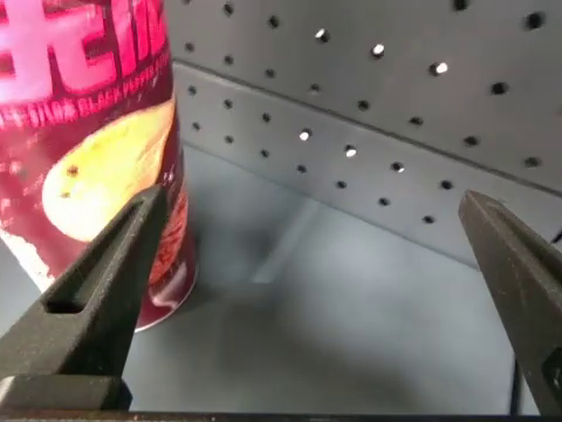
Query: Which has the larger depth value, the can located at <80, 152> or the surface at <397, 267>?
1: the surface at <397, 267>
2: the can located at <80, 152>
Result: 1
Query: How far is the surface at <190, 400> away from the can located at <80, 152>?
1: 0.075 meters
2: 0.108 meters
Result: 2
Query: Which of the surface at <197, 129> and the surface at <45, 386> is the camera farther from?
1: the surface at <45, 386>
2: the surface at <197, 129>
Result: 2
Query: What's the distance between the surface at <184, 328> and the surface at <197, 129>?
1: 0.255 meters
2: 0.136 meters
3: 0.477 meters
Result: 2
Query: Estimate the distance between the camera and the surface at <184, 328>.
1: 0.528 meters
2: 0.911 meters
3: 0.177 meters
4: 0.305 meters
Result: 3
Query: Compare the depth of the surface at <376, 338> and the surface at <199, 47>. Which is farther?
1: the surface at <376, 338>
2: the surface at <199, 47>
Result: 2
Query: How far into the scene is the surface at <190, 400>, counting from the camera?
1: 0.033 meters
2: 0.071 meters
3: 0.155 meters
4: 0.015 meters
Result: 3
Query: Could you work out the distance between the surface at <45, 386> and the surface at <397, 267>?
1: 0.171 meters
2: 0.353 meters
Result: 1
